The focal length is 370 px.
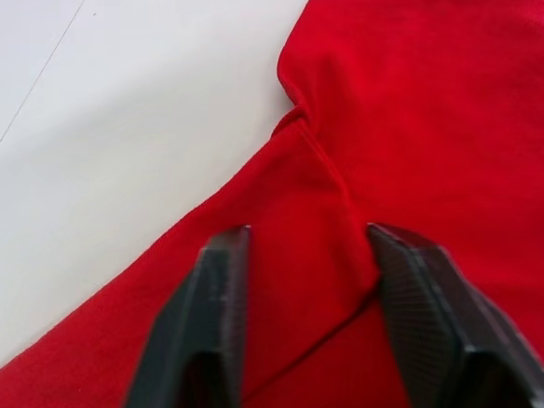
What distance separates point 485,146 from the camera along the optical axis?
0.330 feet

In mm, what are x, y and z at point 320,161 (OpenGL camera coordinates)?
(14, 12, -103)

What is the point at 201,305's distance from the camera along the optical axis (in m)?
0.064

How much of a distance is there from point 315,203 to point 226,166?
40 millimetres

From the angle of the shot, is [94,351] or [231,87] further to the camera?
[231,87]

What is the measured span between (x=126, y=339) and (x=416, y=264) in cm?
7.2

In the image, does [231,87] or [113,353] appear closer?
[113,353]

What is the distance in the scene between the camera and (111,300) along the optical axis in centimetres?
9.6

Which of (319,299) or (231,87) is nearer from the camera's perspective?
(319,299)

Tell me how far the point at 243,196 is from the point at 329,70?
0.047 meters

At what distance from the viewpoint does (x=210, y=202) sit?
0.104m

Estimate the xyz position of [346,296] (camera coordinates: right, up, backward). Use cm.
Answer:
(1.8, -2.2, -8.8)

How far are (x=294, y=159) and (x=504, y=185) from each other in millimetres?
56

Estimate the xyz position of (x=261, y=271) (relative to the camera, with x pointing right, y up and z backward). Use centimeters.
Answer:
(-0.3, -1.7, -9.5)

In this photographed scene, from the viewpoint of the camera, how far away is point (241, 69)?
0.140 meters

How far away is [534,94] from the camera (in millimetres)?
107

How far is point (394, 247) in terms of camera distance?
78 millimetres

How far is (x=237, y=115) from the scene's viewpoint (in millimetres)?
133

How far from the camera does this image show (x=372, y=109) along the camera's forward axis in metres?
0.107

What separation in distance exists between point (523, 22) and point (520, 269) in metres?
0.083

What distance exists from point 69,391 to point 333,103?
0.104m
